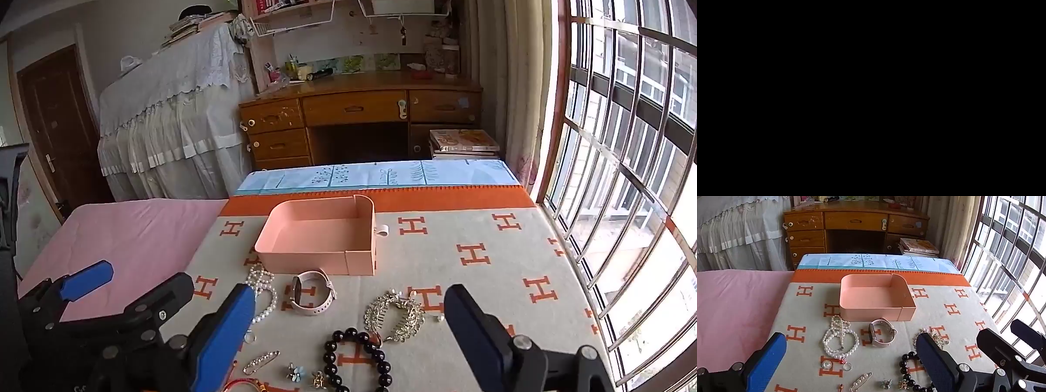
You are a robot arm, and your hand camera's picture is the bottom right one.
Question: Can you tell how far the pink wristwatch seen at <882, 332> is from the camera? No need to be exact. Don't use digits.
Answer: Thirty-four centimetres.

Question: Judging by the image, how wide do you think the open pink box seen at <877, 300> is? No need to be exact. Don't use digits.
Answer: Nineteen centimetres.

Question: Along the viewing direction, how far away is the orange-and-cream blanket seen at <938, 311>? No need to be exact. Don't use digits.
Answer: Thirty-eight centimetres.

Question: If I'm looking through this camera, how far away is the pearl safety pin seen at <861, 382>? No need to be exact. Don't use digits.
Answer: Twenty-five centimetres.

